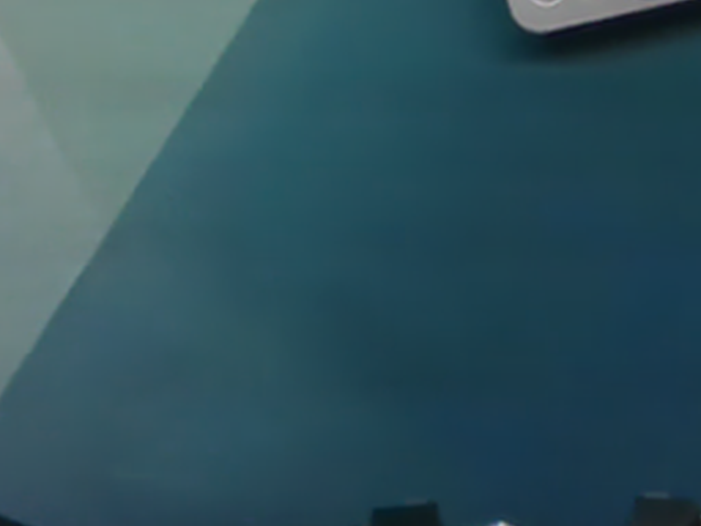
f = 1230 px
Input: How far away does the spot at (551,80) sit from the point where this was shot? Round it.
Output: 31 centimetres.
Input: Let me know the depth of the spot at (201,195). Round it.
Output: 33 centimetres.
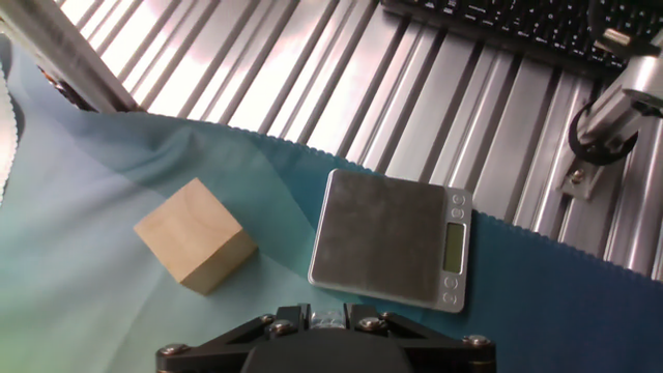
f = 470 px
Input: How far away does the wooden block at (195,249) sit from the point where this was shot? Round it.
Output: 34 centimetres.
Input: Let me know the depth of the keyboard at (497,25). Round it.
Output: 46 centimetres.
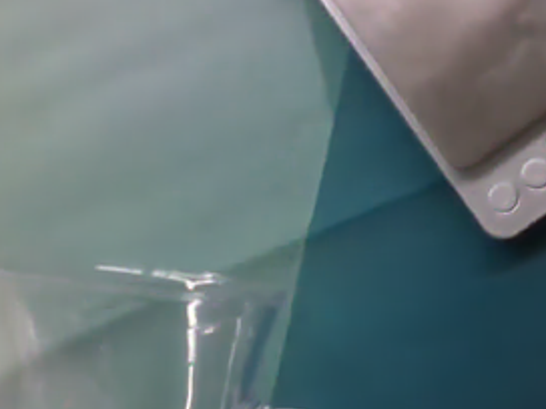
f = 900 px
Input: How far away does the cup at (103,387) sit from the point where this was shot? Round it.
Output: 28 centimetres.
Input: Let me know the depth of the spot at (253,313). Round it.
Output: 29 centimetres.
